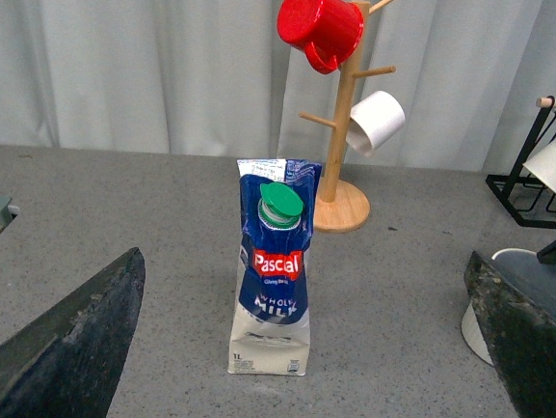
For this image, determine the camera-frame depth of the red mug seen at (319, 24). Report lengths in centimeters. 38.4 cm
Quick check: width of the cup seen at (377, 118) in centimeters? 6.1 cm
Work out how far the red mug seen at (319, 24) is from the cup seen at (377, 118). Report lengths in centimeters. 17.2 cm
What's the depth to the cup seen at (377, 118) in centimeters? 51.0 cm
